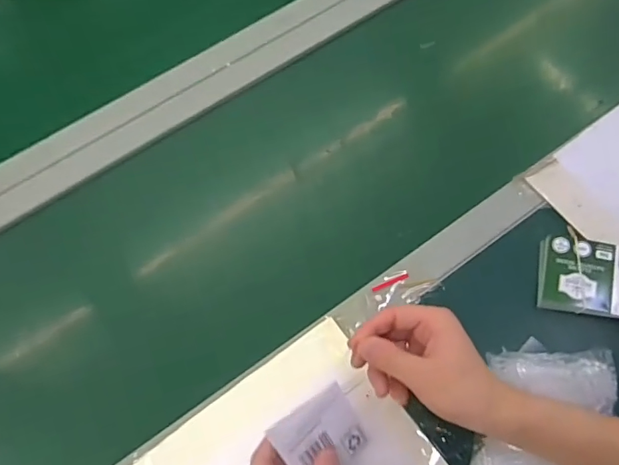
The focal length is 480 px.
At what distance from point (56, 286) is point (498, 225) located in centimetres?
101.0

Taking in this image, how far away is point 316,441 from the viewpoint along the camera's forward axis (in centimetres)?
36.0

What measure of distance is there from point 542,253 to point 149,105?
505mm

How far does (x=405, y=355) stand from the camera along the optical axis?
36.2 centimetres

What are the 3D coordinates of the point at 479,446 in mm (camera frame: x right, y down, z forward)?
(144, 182, 381)

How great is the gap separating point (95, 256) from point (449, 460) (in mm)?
968

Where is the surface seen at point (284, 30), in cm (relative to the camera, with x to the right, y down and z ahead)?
(-2.4, -26.3, 66.5)

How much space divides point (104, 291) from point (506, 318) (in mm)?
981

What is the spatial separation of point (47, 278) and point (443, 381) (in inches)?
40.25

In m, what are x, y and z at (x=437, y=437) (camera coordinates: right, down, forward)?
(0.114, 0.180, 0.401)

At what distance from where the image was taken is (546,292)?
0.43 m

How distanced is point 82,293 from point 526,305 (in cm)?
102.0

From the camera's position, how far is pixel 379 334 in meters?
0.37

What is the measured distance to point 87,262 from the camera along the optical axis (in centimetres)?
116.9

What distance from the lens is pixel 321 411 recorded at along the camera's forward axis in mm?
363

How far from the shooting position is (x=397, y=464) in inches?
15.51

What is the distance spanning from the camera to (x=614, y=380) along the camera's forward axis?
37.4 cm

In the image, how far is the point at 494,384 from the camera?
347 millimetres
